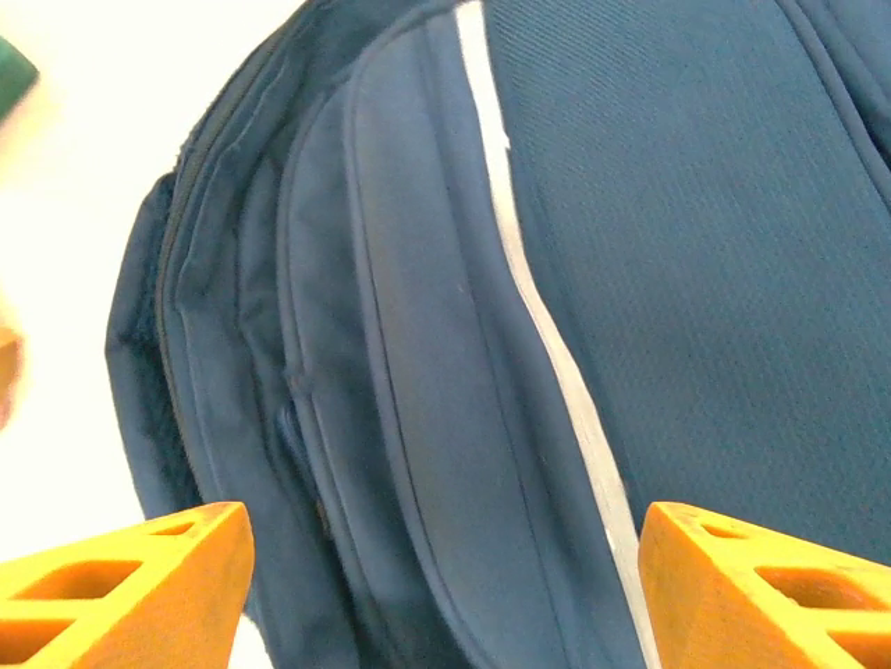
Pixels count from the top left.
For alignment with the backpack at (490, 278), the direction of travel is right.
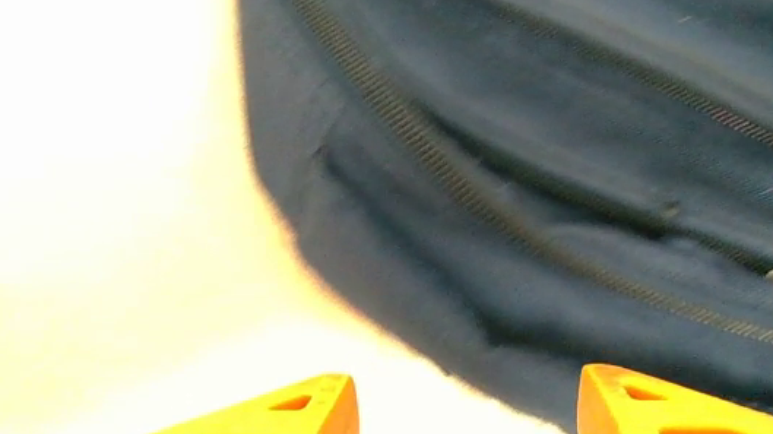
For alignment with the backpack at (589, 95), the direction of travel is right.
